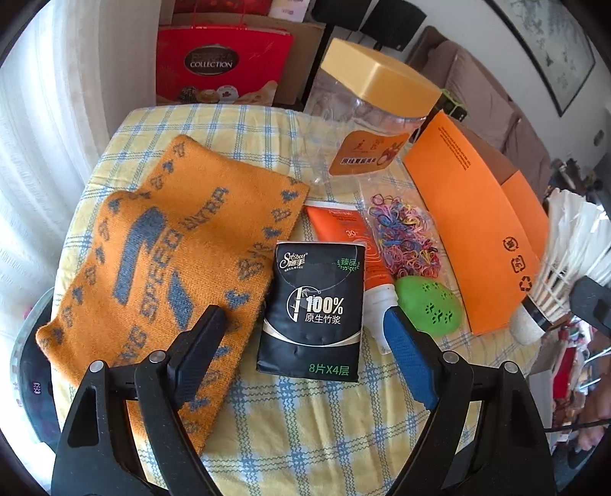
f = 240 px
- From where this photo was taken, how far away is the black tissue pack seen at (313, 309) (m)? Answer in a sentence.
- From where the picture was taken, the black tissue pack seen at (313, 309) is about 0.112 m away.
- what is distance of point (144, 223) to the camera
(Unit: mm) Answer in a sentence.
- In this image, the depth of point (144, 223) is roughly 113 mm.
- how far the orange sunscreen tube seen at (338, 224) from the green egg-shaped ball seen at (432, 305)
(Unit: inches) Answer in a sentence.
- The straight-line distance between the orange sunscreen tube seen at (338, 224) and the green egg-shaped ball seen at (432, 305) is 3.6 in.
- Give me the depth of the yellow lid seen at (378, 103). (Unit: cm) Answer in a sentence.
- The range from the camera to the yellow lid seen at (378, 103) is 12.5 cm.
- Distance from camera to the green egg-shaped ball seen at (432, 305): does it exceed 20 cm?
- No
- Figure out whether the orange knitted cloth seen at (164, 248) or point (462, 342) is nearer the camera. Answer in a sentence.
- The nearer to the camera, of point (462, 342) and the orange knitted cloth seen at (164, 248), is the orange knitted cloth seen at (164, 248).
